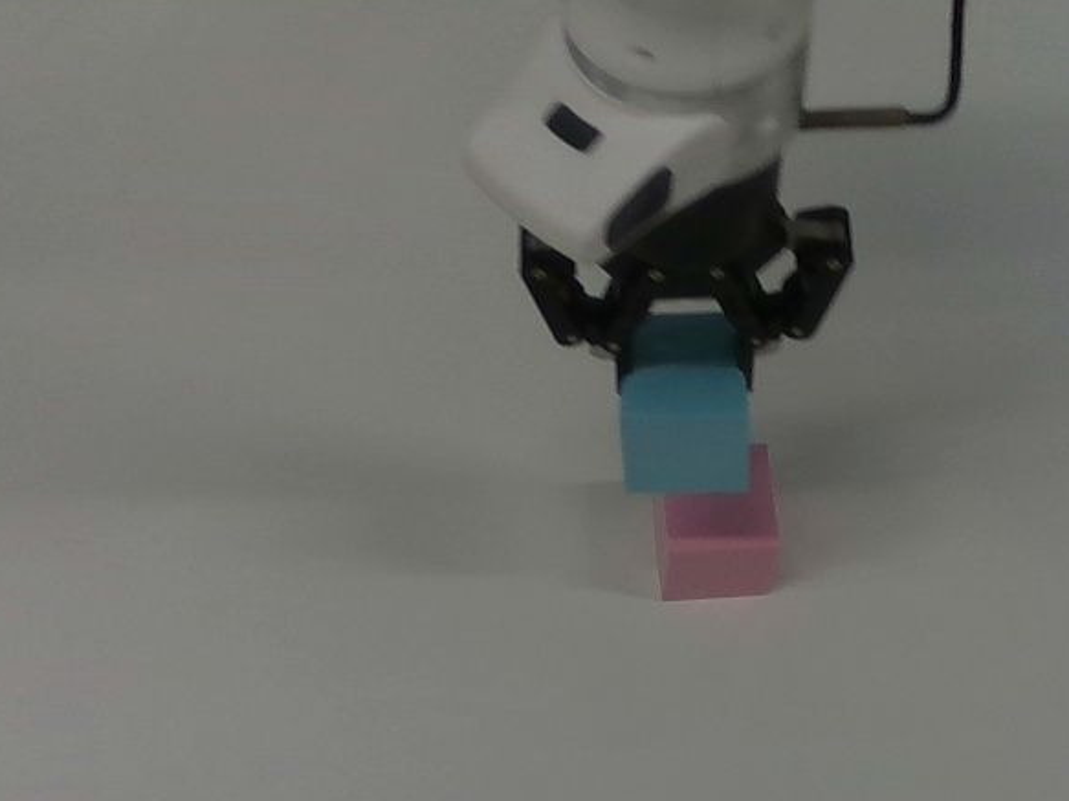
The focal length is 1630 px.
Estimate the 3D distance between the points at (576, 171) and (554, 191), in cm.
1.0
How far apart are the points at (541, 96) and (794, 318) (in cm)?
18.6
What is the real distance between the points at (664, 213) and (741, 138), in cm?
5.2
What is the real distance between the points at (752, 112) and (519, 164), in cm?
8.2
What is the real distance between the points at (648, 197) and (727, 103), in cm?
4.1
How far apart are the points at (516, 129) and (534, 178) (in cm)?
2.1
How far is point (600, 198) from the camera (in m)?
0.553
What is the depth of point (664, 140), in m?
0.552
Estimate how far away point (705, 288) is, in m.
0.693
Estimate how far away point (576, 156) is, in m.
0.558
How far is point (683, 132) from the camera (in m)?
0.552
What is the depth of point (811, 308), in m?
0.703
